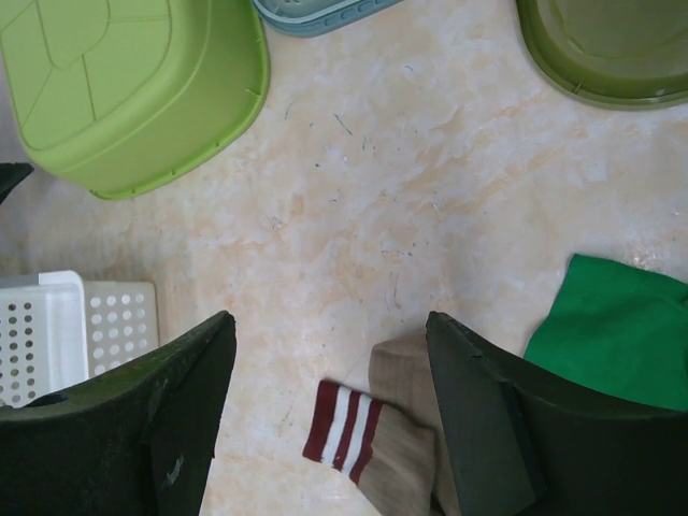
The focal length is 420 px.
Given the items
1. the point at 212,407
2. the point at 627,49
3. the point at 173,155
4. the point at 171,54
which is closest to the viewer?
the point at 212,407

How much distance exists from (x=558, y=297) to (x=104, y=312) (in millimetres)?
369

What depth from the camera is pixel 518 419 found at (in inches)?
2.98

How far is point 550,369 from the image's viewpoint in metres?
0.268

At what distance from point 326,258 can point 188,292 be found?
0.156 metres

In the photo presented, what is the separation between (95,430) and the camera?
6.1 centimetres

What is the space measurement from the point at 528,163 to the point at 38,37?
0.445 meters

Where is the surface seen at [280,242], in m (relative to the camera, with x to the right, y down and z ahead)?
(-0.056, -0.017, 0.369)

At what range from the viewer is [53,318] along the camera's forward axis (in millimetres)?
509

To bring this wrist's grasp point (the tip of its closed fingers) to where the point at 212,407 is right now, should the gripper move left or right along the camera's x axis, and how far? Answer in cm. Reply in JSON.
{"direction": "left", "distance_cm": 3.3}

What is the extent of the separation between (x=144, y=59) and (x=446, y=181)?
0.253m

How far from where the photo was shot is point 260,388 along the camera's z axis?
0.377 metres

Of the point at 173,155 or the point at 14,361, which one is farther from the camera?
the point at 14,361

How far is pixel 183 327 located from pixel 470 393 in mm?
370

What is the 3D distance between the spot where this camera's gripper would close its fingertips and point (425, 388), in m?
0.184

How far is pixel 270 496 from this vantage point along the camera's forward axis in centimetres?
37.3

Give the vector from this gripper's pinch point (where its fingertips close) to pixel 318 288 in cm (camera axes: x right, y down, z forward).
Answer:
(-1.7, 0.2, 20.3)

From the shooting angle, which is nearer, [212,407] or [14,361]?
[212,407]

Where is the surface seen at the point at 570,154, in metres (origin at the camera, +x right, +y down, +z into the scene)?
(0.148, -0.070, 0.273)

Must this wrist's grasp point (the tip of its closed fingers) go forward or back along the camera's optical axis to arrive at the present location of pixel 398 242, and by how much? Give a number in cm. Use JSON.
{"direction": "forward", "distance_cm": 17.4}

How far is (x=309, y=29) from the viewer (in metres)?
0.346

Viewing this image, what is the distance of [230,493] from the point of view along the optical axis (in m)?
0.392

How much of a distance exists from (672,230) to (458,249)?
5.00 inches

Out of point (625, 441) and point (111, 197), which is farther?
point (111, 197)

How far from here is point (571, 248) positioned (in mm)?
273

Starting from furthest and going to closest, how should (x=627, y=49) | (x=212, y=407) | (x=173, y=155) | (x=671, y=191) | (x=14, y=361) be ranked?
(x=14, y=361) → (x=173, y=155) → (x=671, y=191) → (x=627, y=49) → (x=212, y=407)

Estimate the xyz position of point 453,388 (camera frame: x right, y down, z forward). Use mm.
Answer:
(30, 35, 116)
